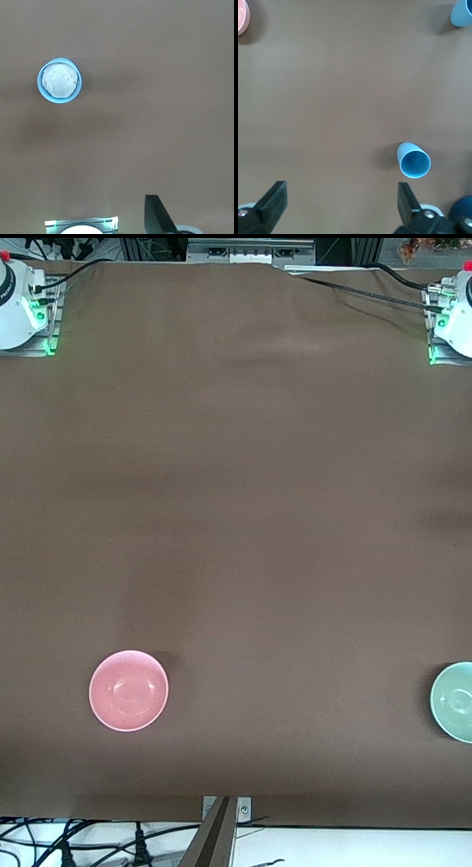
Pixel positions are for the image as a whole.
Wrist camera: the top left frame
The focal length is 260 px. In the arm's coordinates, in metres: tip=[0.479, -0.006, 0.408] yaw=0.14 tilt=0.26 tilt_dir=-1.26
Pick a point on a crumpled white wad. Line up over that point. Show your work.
Crumpled white wad: pixel (59, 81)
Where the gripper would land: (71, 74)
Gap right in the image ≈ -0.024 m
Gap up in the image ≈ -0.014 m
Image right, in the arm's axes = (cos(yaw), sin(yaw)) = (cos(0.14), sin(0.14)) = (0.990, 0.140)
Image up, in the arm's axes = (-sin(yaw), cos(yaw)) = (-0.140, 0.990)
Move = gap right × image right + gap up × image up = -0.024 × (0.990, 0.140) + (-0.014) × (-0.140, 0.990) = (-0.022, -0.017) m
New position = tip + move = (0.479, -0.006) + (-0.022, -0.017) = (0.457, -0.023) m
Distance to move = √((-0.022)² + (-0.017)²) = 0.028 m
Lined up before moving (within 0.02 m)? 0.028 ≥ 0.02, so no
